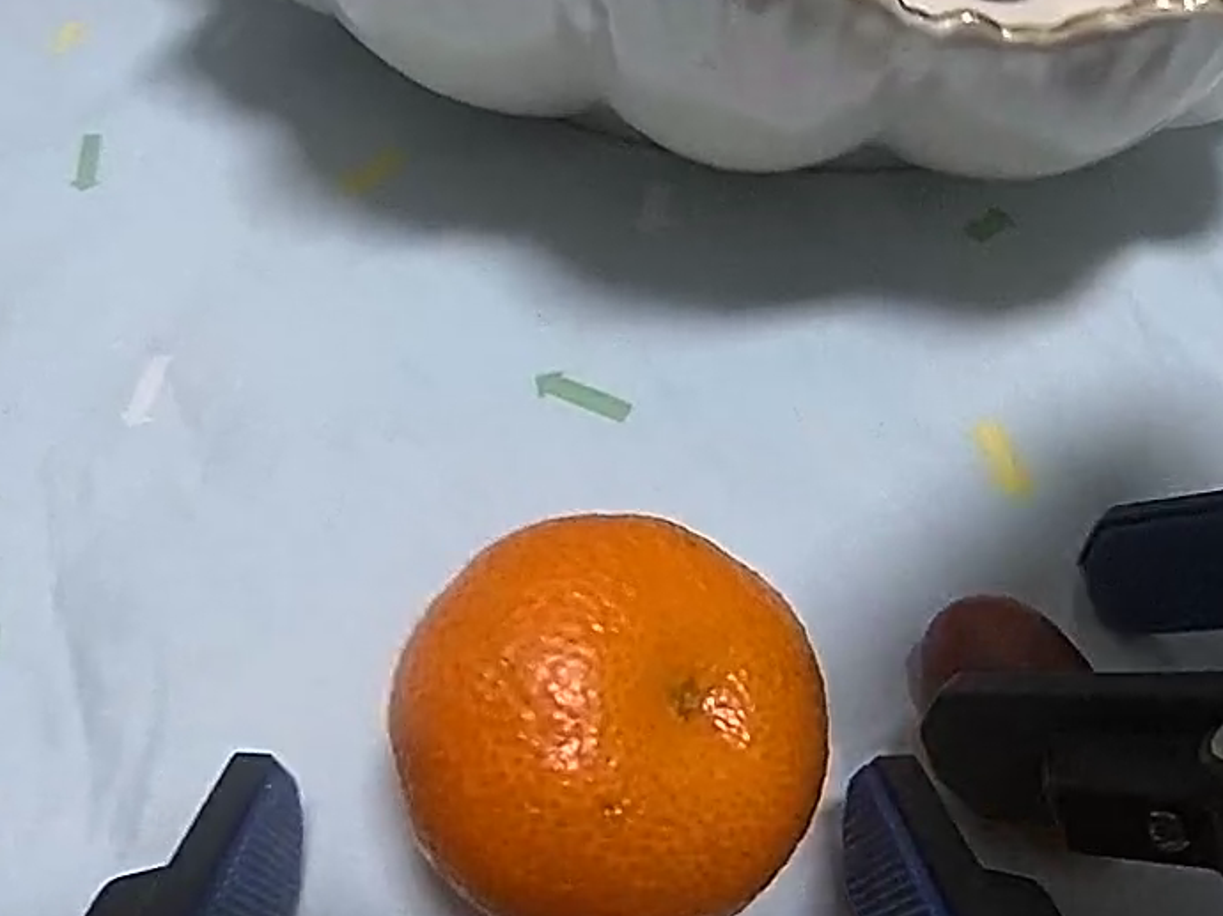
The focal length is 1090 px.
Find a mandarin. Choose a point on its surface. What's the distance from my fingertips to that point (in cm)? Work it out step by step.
Where the fingertips would meet: at (568, 780), depth ≈ 13.1 cm
Mandarin: at (607, 716), depth ≈ 9.8 cm
Forward = object depth - fingertip depth = 9.8 - 13.1 = -3.3 cm
Right of the fingertips ≈ 0.4 cm
Down from the fingertips ≈ -1.5 cm
Straight-line distance = √(forward² + right² + down²) = √((-3.3)² + 0.4² + (-1.5)²) = 3.6 cm
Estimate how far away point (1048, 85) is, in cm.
13.6
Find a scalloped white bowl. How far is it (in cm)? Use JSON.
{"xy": [736, 45], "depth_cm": 13.3}
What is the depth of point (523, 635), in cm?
10.1
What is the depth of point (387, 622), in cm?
14.3
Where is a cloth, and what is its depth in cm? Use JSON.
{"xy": [55, 302], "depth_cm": 17.8}
